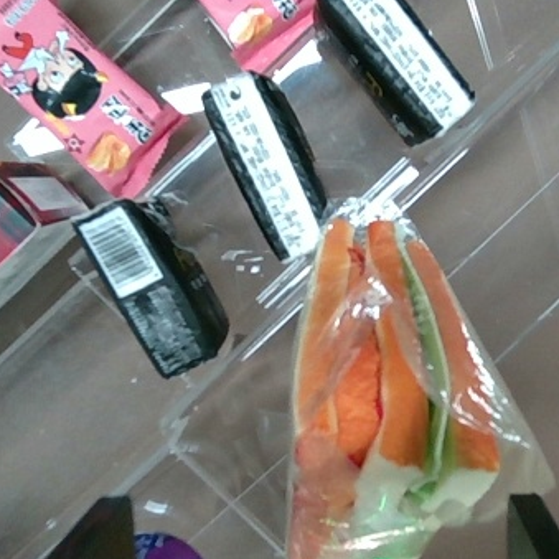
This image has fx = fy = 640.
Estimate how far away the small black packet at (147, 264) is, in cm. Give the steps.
Physical span ≈ 7.1 cm
Edges: (113, 204), (202, 362)
Span in the image = √((202 - 113)² + (362 - 204)²) = 181 px
Distance = focal length · physical span / span in the image = 640 · 7.1 / 181 = 25.1 cm
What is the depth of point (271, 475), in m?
0.401
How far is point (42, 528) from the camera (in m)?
0.404
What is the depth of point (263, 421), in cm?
40.6
